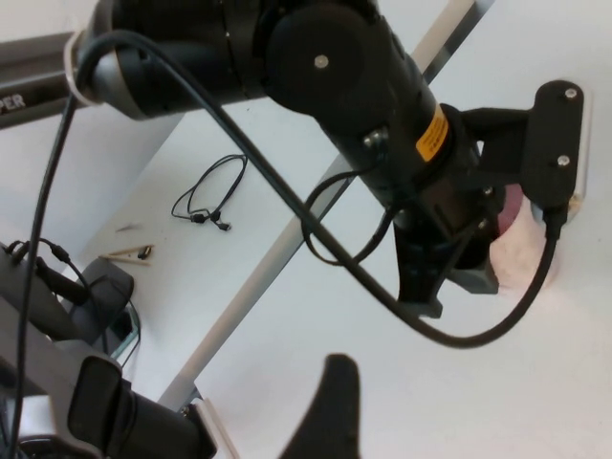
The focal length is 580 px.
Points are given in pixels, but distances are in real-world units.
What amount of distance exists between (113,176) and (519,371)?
1.231 m

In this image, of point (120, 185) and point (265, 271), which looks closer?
point (265, 271)

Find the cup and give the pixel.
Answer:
(525, 251)

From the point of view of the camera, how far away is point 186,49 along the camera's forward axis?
0.262 meters

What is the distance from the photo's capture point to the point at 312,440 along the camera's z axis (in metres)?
0.083

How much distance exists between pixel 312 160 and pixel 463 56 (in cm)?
23.3

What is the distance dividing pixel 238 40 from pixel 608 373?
0.312 metres

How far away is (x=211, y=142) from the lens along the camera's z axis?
1087 mm

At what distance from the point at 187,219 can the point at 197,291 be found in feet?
0.633

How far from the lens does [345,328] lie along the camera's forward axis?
22.33 inches

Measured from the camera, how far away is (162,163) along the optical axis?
1204mm

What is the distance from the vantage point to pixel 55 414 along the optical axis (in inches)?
18.69

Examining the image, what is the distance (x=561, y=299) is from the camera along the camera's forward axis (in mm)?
433

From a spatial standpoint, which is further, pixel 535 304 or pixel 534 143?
pixel 535 304

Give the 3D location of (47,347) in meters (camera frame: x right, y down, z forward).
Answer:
(-0.220, 0.090, 0.500)

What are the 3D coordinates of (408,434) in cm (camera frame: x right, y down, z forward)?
(8.1, 15.0, 45.5)

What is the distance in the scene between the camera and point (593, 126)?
20.02 inches
